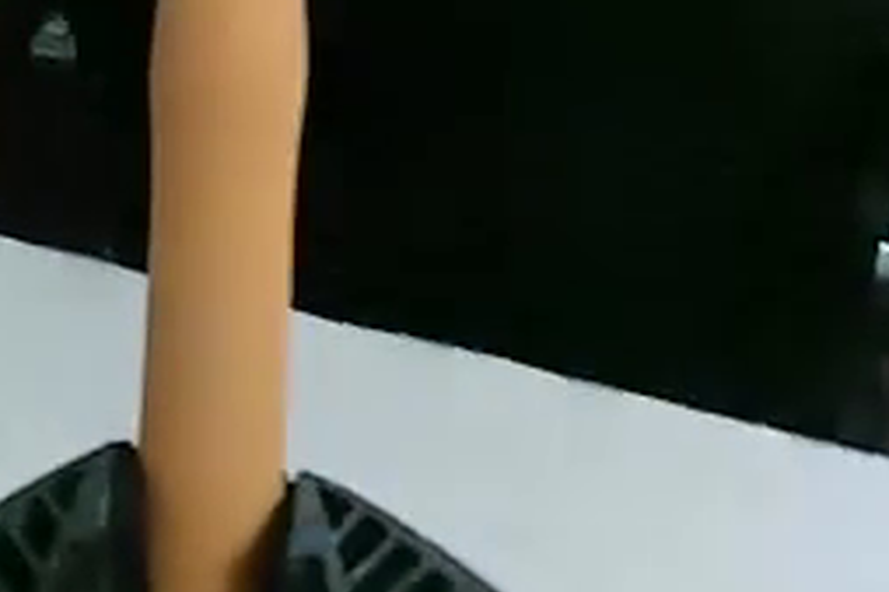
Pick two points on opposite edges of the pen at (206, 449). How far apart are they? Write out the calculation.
True size ~ 1.3 cm
Edge pixels: (137, 446), (283, 453)
Size in pixels = sqrt((283 - 137)**2 + (453 - 446)**2) = 146 px
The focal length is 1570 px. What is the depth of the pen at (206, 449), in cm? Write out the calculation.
Depth = focal length * true size / size in pixels = 1570 * 1.3 / 146 = 14.0 cm
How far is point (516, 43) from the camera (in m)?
0.793
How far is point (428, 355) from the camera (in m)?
0.596
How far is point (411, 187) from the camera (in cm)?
87.6
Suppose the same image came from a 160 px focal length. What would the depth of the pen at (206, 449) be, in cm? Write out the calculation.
Depth = focal length * true size / size in pixels = 160 * 1.3 / 146 = 1.4 cm
